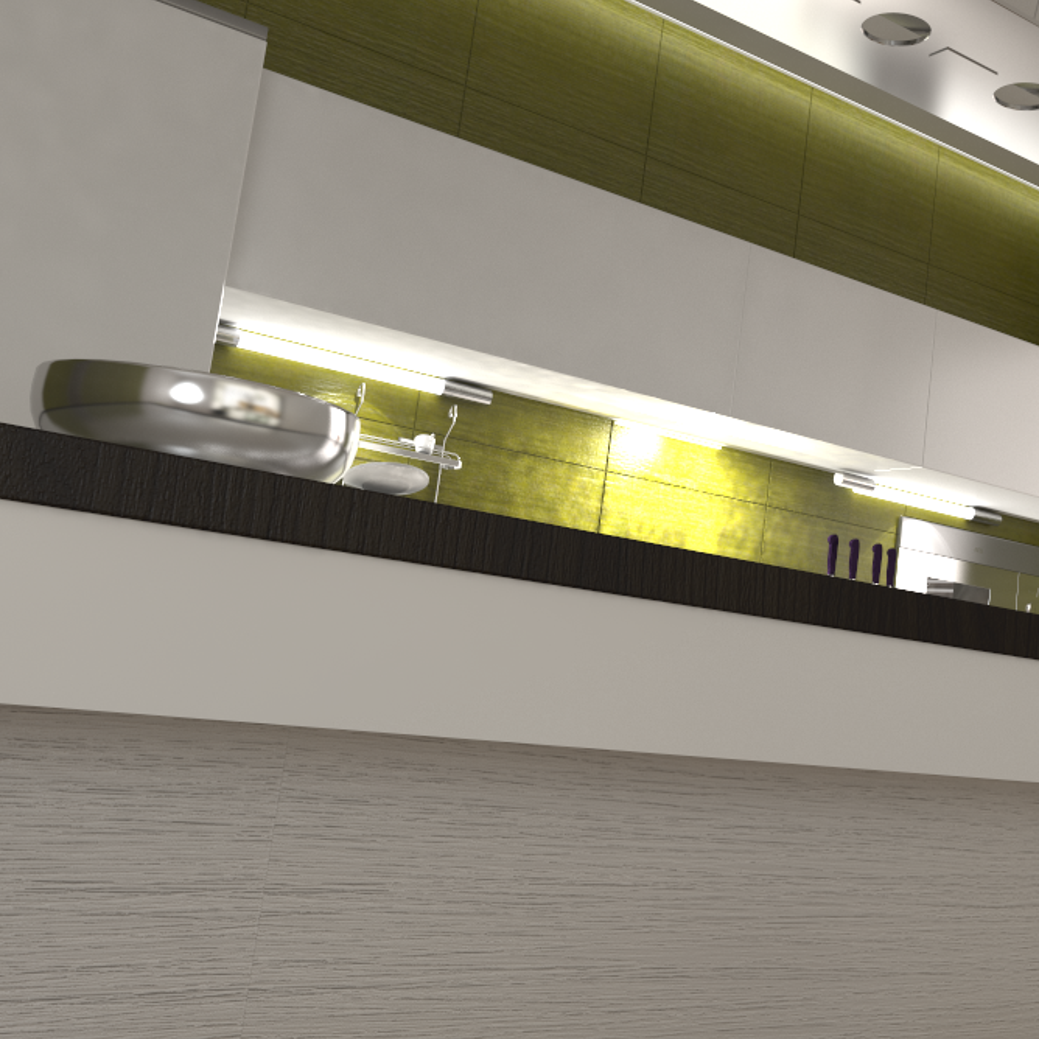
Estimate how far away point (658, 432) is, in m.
3.550
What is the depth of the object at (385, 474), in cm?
299.1
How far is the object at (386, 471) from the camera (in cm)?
299.2
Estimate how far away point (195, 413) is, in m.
1.335
